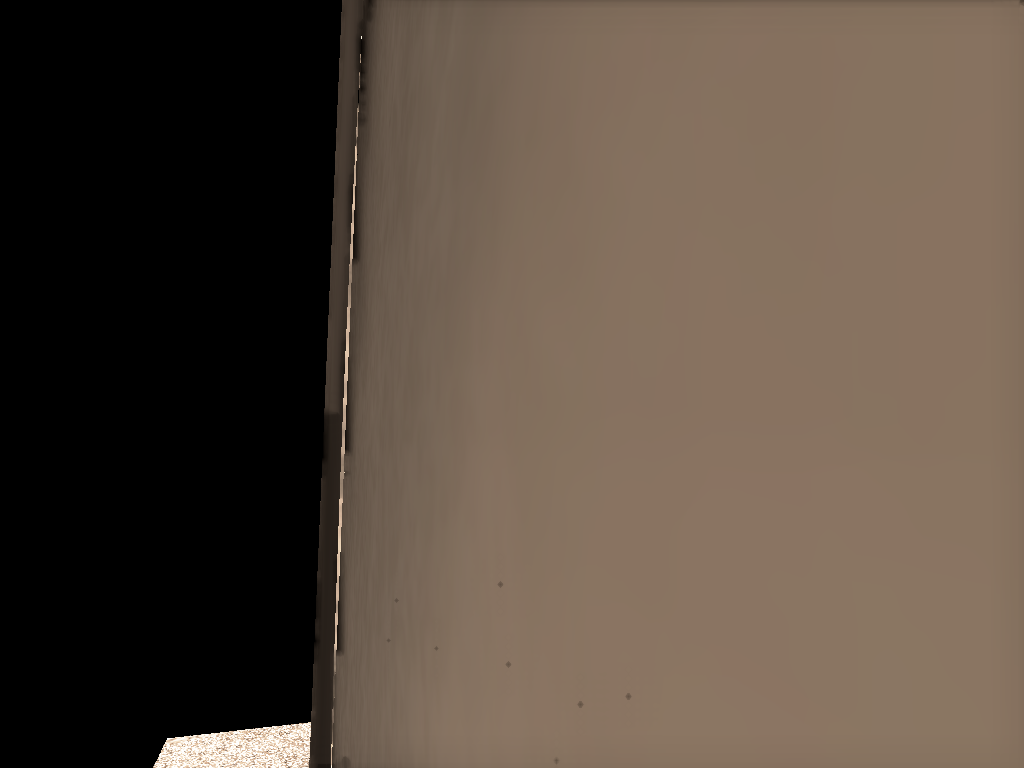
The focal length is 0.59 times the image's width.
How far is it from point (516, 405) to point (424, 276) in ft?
0.76

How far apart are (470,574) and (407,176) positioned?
0.39 meters

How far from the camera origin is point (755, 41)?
9.4 cm

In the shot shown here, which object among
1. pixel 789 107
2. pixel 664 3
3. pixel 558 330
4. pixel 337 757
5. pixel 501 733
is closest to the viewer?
pixel 789 107

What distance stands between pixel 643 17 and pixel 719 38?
0.03 metres

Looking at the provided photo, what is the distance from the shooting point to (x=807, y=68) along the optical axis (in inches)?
3.27

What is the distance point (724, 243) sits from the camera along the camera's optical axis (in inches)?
3.90

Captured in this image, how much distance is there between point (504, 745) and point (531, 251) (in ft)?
0.52

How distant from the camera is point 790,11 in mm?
87

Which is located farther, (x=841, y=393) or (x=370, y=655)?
(x=370, y=655)

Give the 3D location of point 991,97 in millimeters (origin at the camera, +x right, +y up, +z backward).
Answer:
(46, 28, -60)

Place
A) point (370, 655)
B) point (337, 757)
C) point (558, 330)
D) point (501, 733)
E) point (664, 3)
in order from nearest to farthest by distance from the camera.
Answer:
point (664, 3)
point (558, 330)
point (501, 733)
point (370, 655)
point (337, 757)

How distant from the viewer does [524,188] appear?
20.4 centimetres

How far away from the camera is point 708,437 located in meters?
0.10

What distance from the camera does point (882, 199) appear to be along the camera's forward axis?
71 millimetres

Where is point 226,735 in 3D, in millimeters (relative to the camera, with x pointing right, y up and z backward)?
(-931, -1147, -2006)

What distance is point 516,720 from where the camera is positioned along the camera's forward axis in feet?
0.62

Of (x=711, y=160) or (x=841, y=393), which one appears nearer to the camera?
(x=841, y=393)

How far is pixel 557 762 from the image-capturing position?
0.16 metres

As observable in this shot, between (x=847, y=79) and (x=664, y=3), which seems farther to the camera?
(x=664, y=3)

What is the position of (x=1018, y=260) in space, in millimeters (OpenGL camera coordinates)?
(47, 11, -57)

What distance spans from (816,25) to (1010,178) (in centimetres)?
3.8
